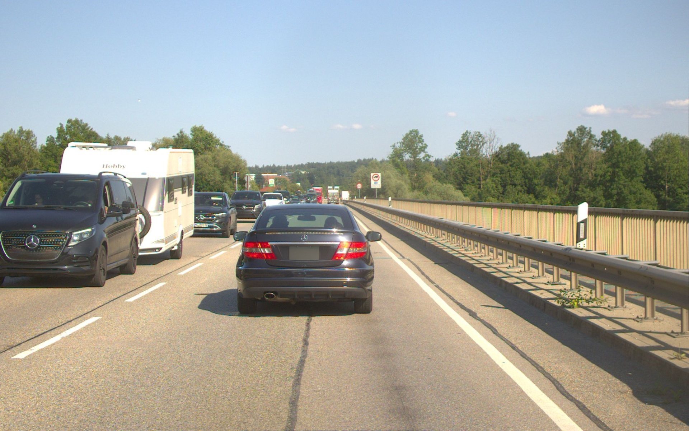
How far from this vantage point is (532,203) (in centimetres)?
2839

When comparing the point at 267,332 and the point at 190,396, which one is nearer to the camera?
the point at 190,396

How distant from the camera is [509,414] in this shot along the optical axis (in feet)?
26.6

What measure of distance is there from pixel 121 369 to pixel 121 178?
11.7 metres

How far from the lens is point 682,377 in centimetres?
954

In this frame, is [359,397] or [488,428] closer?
[488,428]

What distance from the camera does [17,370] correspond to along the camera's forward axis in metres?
10.2

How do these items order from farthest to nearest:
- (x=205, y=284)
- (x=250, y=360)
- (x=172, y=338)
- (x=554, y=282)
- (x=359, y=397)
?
1. (x=205, y=284)
2. (x=554, y=282)
3. (x=172, y=338)
4. (x=250, y=360)
5. (x=359, y=397)

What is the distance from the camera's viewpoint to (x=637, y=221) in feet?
60.0

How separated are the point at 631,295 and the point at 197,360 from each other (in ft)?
18.0

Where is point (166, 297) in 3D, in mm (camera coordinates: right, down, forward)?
(-2470, 1203, 17304)

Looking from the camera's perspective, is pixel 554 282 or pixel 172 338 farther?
pixel 554 282

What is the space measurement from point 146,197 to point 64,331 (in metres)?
13.0

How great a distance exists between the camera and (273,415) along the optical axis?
822cm

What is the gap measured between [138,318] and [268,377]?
16.2ft

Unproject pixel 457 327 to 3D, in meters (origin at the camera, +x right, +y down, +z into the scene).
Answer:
(1.23, 1.23, 13.17)

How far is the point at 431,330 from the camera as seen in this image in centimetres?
1289

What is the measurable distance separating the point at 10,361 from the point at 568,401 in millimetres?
4930

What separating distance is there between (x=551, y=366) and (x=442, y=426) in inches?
111

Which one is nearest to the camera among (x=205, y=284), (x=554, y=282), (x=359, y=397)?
(x=359, y=397)

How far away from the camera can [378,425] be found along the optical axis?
7.83 m

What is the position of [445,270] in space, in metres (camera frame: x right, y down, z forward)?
(1.91, 1.09, 22.72)

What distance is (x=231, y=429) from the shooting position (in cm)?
773
